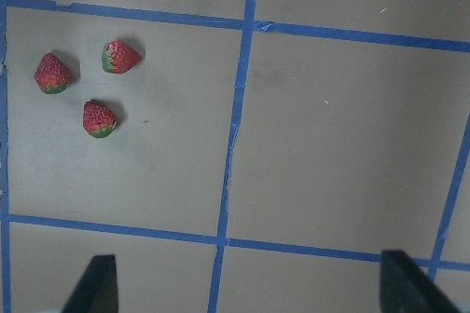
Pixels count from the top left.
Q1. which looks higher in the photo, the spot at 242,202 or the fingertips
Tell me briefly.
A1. In the photo, the spot at 242,202 appears higher than the fingertips.

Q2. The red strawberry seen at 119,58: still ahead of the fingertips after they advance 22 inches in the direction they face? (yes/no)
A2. no

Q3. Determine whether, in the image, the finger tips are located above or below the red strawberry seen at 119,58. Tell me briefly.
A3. In the image, the finger tips are below the red strawberry seen at 119,58.

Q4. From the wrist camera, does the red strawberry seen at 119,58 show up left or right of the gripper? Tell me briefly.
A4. For alignment with the red strawberry seen at 119,58, the direction of travel is left.

